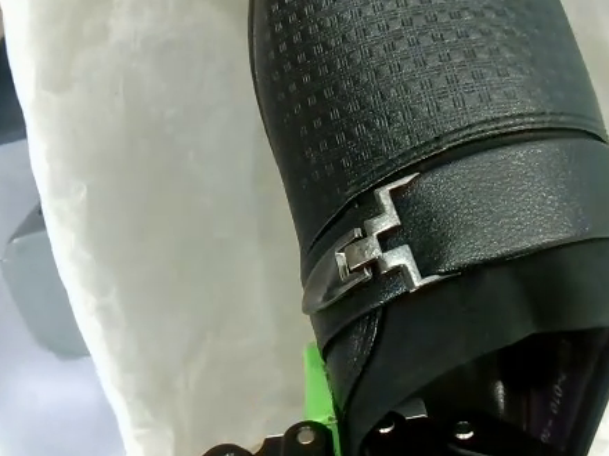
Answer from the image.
Is pixel (269, 108) nearer the camera than pixel (557, 102), or is it the reverse?
A. pixel (557, 102)
B. pixel (269, 108)
A
Depth estimate for pixel (537, 62), please.
A. 102mm
B. 53mm
A
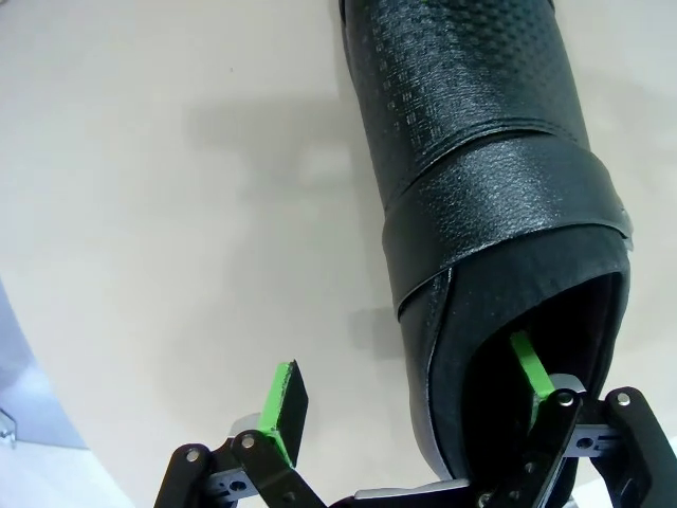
Is pixel (566, 60) nearer the camera than pixel (186, 38), or is it the reverse?
A. pixel (566, 60)
B. pixel (186, 38)
A
Depth estimate for pixel (292, 170), please.
A. 96mm
B. 157mm
B
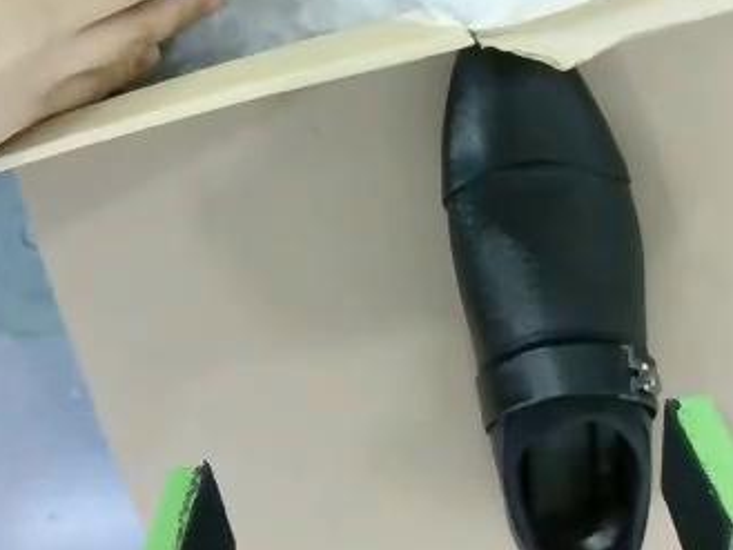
Is pixel (246, 459) nearer the camera than pixel (18, 27), or is it the reverse?
A. pixel (246, 459)
B. pixel (18, 27)
B
Depth estimate for pixel (397, 457), please.
A. 207mm
B. 96mm
C. 45mm
D. 445mm
D
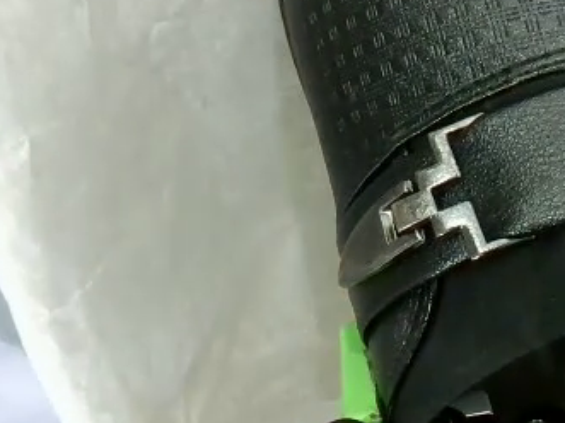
Is pixel (195, 309) nearer the camera than pixel (482, 318), or is it the reverse?
A. pixel (482, 318)
B. pixel (195, 309)
A
Depth estimate for pixel (192, 326), please.
A. 185mm
B. 399mm
A
